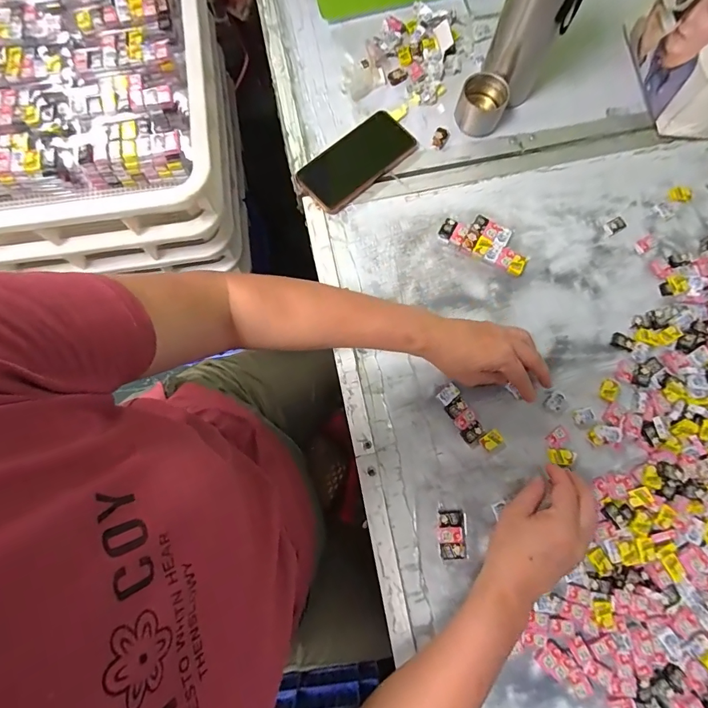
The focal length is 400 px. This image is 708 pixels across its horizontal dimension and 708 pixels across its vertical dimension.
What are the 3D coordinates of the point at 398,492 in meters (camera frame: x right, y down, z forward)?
(0.052, 0.162, 0.473)

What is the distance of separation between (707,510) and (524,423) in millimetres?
215

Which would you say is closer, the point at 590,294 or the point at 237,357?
the point at 590,294

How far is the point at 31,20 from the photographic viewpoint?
51.7 centimetres

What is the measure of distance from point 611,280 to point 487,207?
18.8 centimetres

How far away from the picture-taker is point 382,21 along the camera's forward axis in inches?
22.56

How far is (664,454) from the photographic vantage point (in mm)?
464

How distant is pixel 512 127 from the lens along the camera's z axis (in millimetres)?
573

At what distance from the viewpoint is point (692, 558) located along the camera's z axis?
1.455 ft

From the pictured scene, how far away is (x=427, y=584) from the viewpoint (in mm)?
453

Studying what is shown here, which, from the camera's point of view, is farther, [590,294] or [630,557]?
[590,294]

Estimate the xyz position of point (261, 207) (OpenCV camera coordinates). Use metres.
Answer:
(-0.277, -0.440, 1.212)

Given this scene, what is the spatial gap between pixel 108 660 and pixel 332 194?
0.518 meters

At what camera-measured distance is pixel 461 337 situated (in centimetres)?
43.3

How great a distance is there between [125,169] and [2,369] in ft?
1.298

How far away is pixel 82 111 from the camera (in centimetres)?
48.9

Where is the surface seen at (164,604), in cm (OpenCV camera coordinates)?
(-10.3, 13.6, 22.0)

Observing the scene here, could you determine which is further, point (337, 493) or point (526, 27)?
point (337, 493)

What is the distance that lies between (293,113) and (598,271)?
0.479 metres

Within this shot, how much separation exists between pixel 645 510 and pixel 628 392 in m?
0.134

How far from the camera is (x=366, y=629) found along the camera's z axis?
1.642 feet
